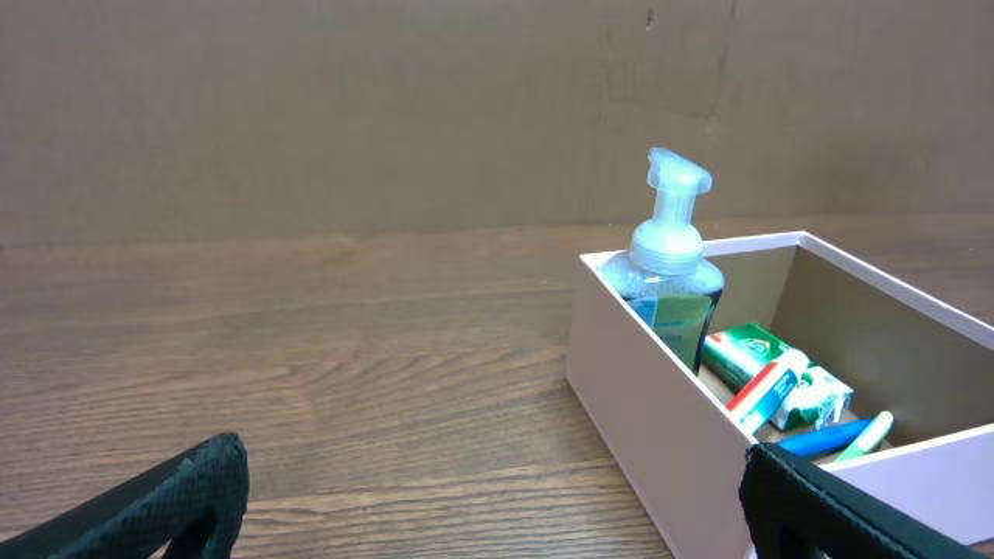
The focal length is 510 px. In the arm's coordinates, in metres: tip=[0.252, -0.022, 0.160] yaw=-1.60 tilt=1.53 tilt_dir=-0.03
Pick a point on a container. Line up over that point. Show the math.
Container: at (653, 412)
Spot straight below the gripper: below the image
Offset right in the image ≈ 0.083 m
Offset up in the image ≈ 0.128 m
Image right, in the arm's axes = (cos(yaw), sin(yaw)) = (cos(-1.60), sin(-1.60)) = (-0.029, -1.000)
Image up, in the arm's axes = (-sin(yaw), cos(yaw)) = (1.000, -0.029)
Move = offset right · image right + offset up · image up = 0.083 · (-0.029, -1.000) + 0.128 · (1.000, -0.029) = (0.126, -0.087) m
Target = tip + move = (0.252, -0.022) + (0.126, -0.087) = (0.378, -0.109) m
Distance to move = √(0.126² + (-0.087)²) = 0.153 m
Lined up before the move (within 0.02 m)? 0.153 ≥ 0.02, so no
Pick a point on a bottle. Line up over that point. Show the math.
Bottle: at (673, 256)
Spot straight below the gripper: below the image
Offset right in the image ≈ 0.104 m
Offset up in the image ≈ 0.201 m
Image right, in the arm's axes = (cos(yaw), sin(yaw)) = (cos(-1.60), sin(-1.60)) = (-0.029, -1.000)
Image up, in the arm's axes = (-sin(yaw), cos(yaw)) = (1.000, -0.029)
Move = offset right · image right + offset up · image up = 0.104 · (-0.029, -1.000) + 0.201 · (1.000, -0.029) = (0.198, -0.110) m
Target = tip + move = (0.252, -0.022) + (0.198, -0.110) = (0.450, -0.132) m
Distance to move = √(0.198² + (-0.110)²) = 0.227 m
Lined up before the move (within 0.02 m)? 0.227 ≥ 0.02, so no
